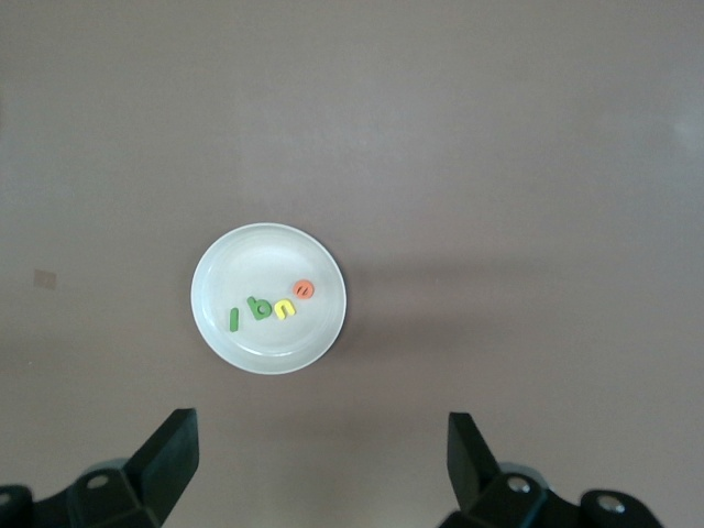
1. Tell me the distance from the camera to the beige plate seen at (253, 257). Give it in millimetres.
Roughly 556 mm from the viewpoint.
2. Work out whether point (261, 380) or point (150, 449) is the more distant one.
The more distant is point (261, 380).
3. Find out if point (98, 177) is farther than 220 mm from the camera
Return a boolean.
true
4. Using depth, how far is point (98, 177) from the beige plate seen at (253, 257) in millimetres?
Close to 227 mm.
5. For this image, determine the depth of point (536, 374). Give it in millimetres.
It's about 573 mm away.
